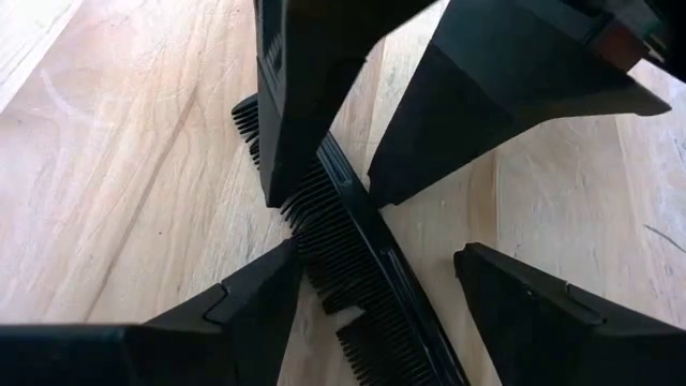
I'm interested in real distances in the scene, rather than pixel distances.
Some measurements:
dist pixel (264, 262) to pixel (224, 109)	0.068 m
range to pixel (199, 272)	0.107 m
depth reading for pixel (8, 103)	0.120 m
more distant of pixel (95, 19) / pixel (427, 317)	pixel (95, 19)
camera proximity pixel (224, 109) vs pixel (264, 262)	pixel (264, 262)
pixel (187, 216) depth	0.113 m
